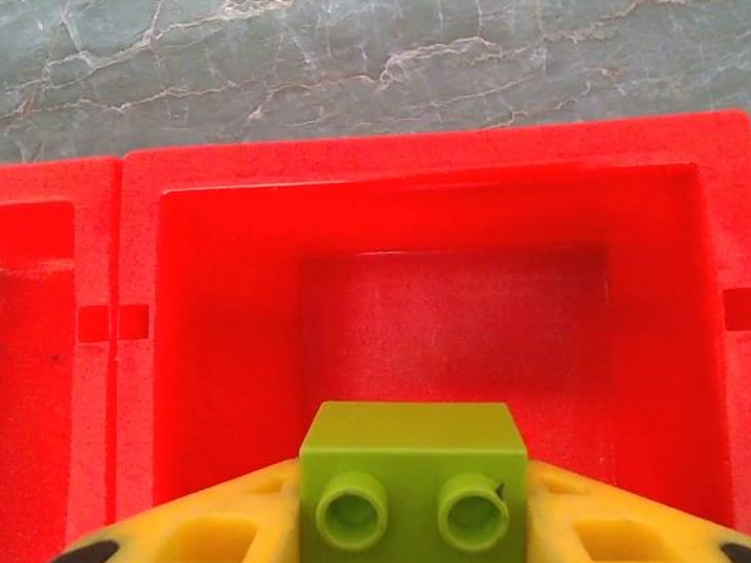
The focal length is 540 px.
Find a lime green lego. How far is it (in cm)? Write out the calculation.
Position in the image: (414, 508)
Endpoints: (300, 510), (527, 510)
Span in the image = 527 - 300 = 227 px
Physical span ≈ 3.1 cm
Distance from the camera = focal length * physical span / span in the image = 540 * 3.1 / 227 = 7.4 cm
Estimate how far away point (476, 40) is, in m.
0.182
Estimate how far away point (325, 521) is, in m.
0.072
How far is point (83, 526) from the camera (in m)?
0.102
